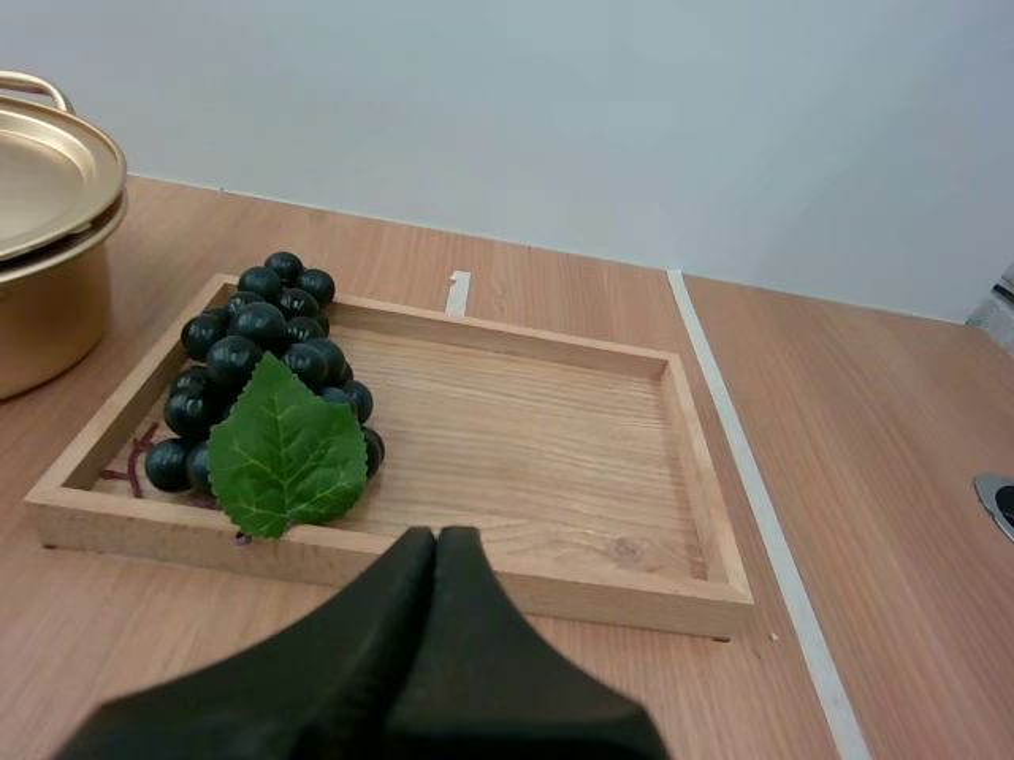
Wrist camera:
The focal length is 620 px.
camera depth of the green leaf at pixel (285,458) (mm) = 213
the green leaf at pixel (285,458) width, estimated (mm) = 54
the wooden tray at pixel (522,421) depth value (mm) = 308
